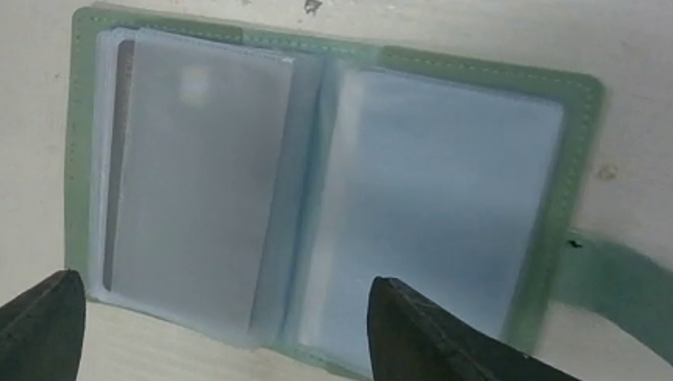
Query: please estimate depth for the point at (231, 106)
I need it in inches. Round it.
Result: approx. 8 inches
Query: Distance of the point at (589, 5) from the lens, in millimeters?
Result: approx. 187 millimeters
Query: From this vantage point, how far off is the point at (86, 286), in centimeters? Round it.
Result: approx. 24 centimeters
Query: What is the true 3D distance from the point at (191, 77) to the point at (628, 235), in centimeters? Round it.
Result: approx. 13 centimeters
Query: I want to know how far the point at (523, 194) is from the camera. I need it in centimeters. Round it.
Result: approx. 20 centimeters
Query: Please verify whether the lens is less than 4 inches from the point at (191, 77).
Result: nope
